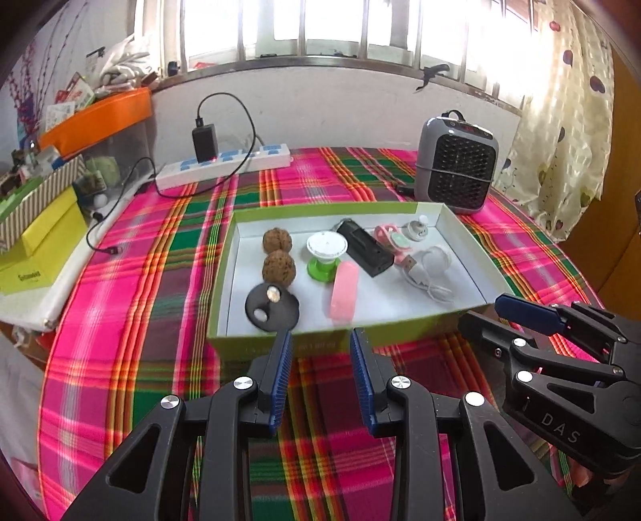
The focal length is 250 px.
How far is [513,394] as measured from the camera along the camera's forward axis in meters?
0.066

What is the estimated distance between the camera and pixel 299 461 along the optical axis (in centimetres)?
11.6

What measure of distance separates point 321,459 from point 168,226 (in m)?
0.310

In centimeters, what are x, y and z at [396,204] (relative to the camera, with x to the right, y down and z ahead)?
(8.3, -7.4, 25.4)

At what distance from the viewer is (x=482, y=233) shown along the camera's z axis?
0.279 metres

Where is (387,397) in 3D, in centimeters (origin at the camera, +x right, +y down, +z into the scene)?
(2.2, 4.1, 7.2)

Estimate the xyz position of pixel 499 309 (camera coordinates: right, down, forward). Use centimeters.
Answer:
(13.2, 2.8, 14.6)

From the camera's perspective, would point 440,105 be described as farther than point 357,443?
Yes

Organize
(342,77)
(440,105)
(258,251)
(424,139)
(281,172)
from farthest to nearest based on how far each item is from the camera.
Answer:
(440,105) > (342,77) > (281,172) > (424,139) > (258,251)

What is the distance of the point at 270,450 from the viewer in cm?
12.0

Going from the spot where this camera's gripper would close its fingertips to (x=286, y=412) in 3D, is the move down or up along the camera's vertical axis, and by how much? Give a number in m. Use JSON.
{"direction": "down", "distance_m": 0.055}

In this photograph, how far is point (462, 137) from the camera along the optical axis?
235mm

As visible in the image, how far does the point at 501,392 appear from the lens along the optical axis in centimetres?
13.9

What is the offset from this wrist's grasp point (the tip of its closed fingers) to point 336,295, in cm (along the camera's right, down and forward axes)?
(1.2, -1.9, 4.7)

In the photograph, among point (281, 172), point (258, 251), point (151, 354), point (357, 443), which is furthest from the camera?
point (281, 172)

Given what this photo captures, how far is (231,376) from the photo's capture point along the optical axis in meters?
0.154

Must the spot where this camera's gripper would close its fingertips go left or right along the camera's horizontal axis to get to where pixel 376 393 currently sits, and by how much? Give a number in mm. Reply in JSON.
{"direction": "right", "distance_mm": 18}

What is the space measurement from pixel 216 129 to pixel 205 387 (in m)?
0.557

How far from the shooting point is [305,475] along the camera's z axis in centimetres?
10.9

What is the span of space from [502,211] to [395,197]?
22.0 cm

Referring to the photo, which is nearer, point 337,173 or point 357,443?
point 357,443

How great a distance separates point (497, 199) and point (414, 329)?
16.01 inches

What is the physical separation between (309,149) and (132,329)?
47.3 cm

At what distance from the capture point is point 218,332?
153 mm

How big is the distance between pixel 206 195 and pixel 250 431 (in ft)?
1.169

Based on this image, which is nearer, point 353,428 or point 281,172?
point 353,428

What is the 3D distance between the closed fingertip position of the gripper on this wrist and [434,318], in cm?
8.1
